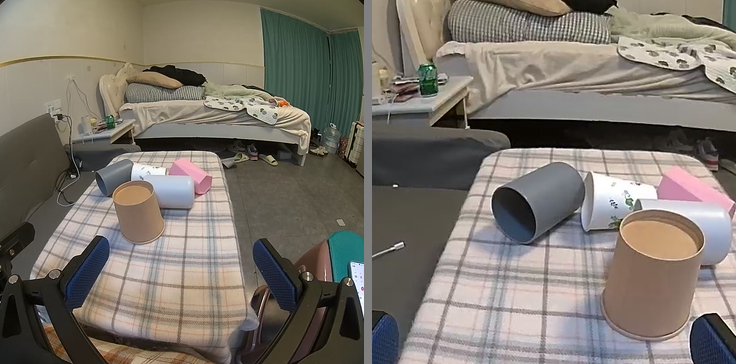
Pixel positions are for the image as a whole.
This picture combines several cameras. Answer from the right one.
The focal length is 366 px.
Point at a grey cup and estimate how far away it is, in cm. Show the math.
Pixel: (537, 202)
Opposite edges: (526, 173), (554, 229)
Size in the image = √((554 - 526)² + (229 - 173)²) = 63 px
Physical size ≈ 7.1 cm
Depth = focal length · physical size / size in the image = 366 · 7.1 / 63 = 41.2 cm
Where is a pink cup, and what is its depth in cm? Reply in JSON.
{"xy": [693, 190], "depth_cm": 41.8}
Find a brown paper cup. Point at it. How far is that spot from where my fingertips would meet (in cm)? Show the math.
Where the fingertips would meet: pixel (542, 308), depth ≈ 13.1 cm
Brown paper cup: pixel (653, 275), depth ≈ 26.8 cm
Forward = object depth - fingertip depth = 26.8 - 13.1 = 13.7 cm
Right of the fingertips ≈ 8.5 cm
Down from the fingertips ≈ 1.3 cm
Total distance = √(forward² + right² + down²) = √(13.7² + 8.5² + 1.3²) = 16.2 cm
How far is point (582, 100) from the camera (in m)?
1.556
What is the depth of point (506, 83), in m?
1.563
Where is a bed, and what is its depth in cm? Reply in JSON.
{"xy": [616, 68], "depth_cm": 149.9}
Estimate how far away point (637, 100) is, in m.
1.532
